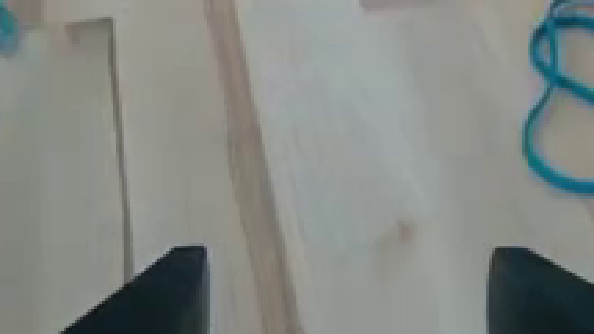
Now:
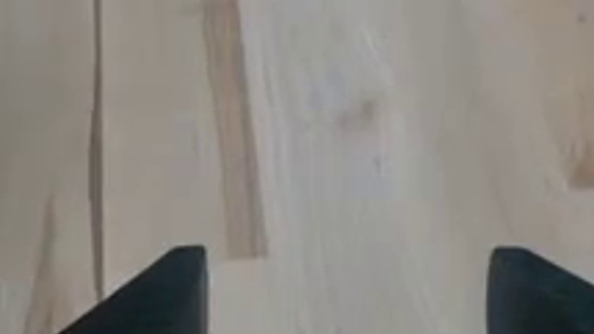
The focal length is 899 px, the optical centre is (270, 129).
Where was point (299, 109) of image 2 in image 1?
[334, 237]
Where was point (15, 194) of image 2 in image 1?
out of view
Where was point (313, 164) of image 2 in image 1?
[354, 295]
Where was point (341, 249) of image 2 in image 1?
out of view
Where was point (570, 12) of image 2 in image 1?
out of view
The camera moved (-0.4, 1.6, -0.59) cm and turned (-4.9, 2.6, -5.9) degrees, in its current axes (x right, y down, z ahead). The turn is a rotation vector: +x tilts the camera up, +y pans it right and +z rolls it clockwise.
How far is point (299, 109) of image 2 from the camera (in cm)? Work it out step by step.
In image 1: (334, 237)
Lens distortion: small
Corrected for the turn = (334, 237) rotated by (4.9, -2.6, 5.9) degrees = (285, 163)
Shift in y = 163 − 109 = 54 px
Pixels from centre = 163 − 129 = 34 px
Depth = (focal length × move down − pixels from centre × move ahead) ÷ shift = (899 × 1.6 − 34 × (-0.59)) ÷ 54 = (1438.4 − (-20.06)) ÷ 54 = 1458.46 ÷ 54 = 27.0 cm
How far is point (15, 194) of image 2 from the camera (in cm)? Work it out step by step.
In image 1: out of view, so can't triangulate
Depth by eye ≈ 24.5 cm
